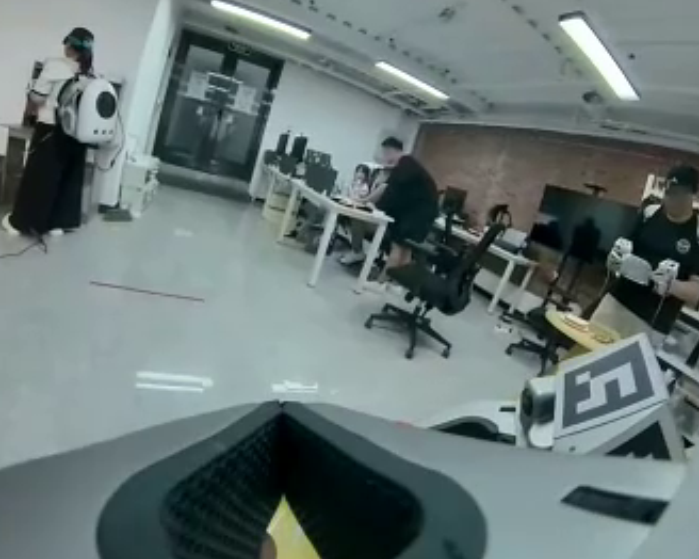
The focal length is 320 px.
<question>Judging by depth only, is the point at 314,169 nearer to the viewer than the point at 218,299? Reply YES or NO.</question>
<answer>NO</answer>
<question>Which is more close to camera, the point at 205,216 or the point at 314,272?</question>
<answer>the point at 314,272</answer>
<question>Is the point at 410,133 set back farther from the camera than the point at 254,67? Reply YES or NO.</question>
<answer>YES</answer>
